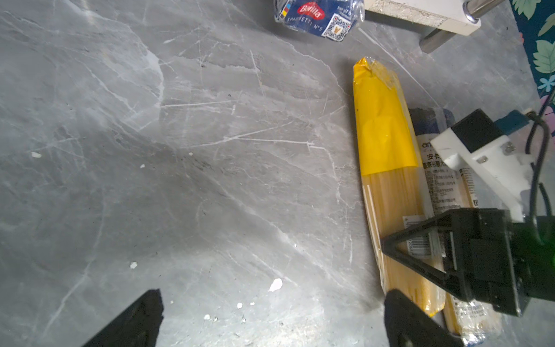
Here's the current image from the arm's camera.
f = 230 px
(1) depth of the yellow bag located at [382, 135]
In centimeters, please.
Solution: About 25.9 centimeters
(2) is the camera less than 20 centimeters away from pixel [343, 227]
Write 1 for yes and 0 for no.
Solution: 0
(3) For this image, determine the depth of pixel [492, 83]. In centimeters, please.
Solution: About 42.8 centimeters
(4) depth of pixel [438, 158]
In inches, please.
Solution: About 11.4 inches
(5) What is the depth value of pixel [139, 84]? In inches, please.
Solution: About 8.0 inches
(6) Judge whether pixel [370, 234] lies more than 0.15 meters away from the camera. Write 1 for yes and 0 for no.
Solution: 1
